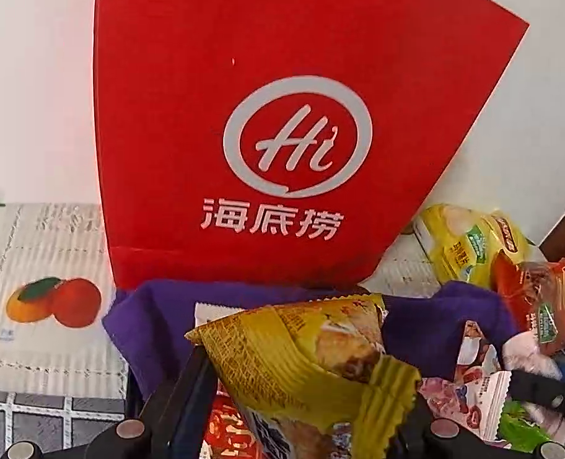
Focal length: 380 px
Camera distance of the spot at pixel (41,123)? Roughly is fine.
0.27 metres from the camera.
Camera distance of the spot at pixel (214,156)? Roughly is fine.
0.21 metres from the camera.
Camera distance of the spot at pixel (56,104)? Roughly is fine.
0.27 metres from the camera.
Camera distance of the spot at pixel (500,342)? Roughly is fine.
0.30 metres from the camera.
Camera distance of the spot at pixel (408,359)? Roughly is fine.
0.29 metres from the camera.
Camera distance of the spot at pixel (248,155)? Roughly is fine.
0.21 metres from the camera.
